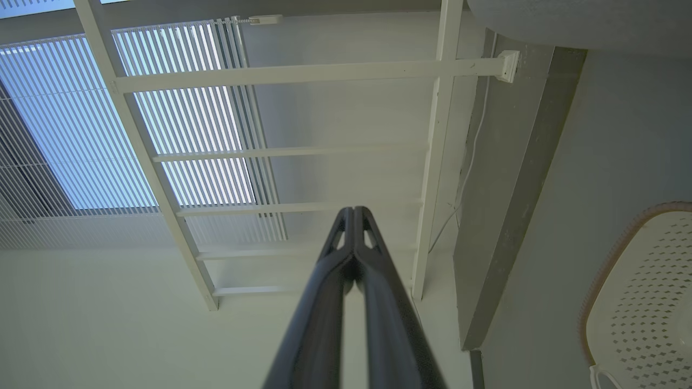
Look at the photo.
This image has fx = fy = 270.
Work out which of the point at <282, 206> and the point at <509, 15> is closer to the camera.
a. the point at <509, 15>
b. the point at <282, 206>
a.
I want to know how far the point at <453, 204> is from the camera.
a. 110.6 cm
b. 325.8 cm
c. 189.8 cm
a.
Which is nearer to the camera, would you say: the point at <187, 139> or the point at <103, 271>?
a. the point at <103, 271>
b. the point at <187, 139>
b.
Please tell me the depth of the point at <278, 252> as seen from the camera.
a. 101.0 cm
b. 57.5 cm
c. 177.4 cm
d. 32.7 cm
a.
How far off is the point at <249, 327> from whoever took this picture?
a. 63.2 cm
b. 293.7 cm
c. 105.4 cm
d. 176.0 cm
c.
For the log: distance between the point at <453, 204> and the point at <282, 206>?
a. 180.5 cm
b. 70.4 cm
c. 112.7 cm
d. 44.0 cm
b.
